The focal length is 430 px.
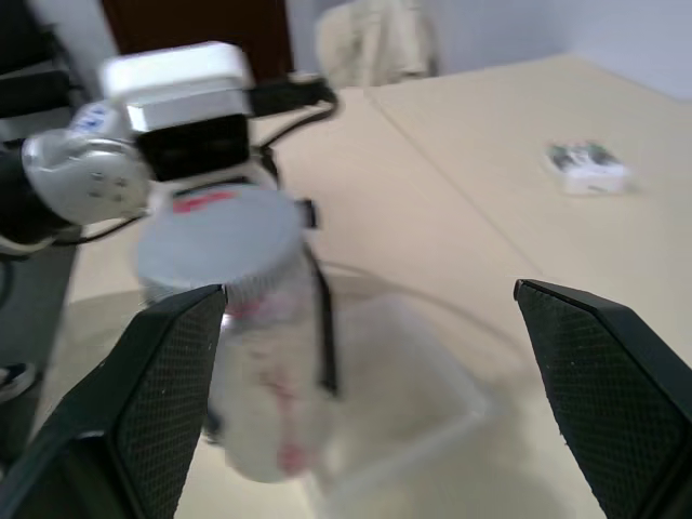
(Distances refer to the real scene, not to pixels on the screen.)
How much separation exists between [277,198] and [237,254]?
29mm

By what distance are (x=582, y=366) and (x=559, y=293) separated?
0.052 feet

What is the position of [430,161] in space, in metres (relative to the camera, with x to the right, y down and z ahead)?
(0.108, -0.118, 0.510)

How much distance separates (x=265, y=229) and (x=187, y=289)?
2.7 cm

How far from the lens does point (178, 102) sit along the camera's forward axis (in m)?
0.140

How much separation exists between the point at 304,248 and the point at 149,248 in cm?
4.6

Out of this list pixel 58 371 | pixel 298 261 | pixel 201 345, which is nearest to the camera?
pixel 201 345

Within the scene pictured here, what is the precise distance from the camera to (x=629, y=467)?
6.4cm

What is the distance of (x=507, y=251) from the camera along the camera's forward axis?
38.3 centimetres

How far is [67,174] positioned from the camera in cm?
23.6

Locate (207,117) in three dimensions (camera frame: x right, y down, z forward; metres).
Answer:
(-0.045, -0.048, 0.143)

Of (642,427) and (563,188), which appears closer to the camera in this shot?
(642,427)

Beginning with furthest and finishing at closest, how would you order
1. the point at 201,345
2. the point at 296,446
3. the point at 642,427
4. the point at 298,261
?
the point at 296,446 > the point at 298,261 > the point at 201,345 > the point at 642,427

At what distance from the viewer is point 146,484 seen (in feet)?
0.204

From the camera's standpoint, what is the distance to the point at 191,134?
5.81 inches

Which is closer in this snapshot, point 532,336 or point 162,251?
point 532,336

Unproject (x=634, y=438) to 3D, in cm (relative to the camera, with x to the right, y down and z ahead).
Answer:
(4.4, 2.7, 6.4)

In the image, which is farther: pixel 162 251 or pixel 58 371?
pixel 58 371

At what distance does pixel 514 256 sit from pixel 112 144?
0.320m

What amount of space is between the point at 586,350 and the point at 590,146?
471mm

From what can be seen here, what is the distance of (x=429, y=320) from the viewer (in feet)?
1.069

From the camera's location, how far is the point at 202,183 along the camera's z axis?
175 mm

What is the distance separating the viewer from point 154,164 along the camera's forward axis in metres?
0.156
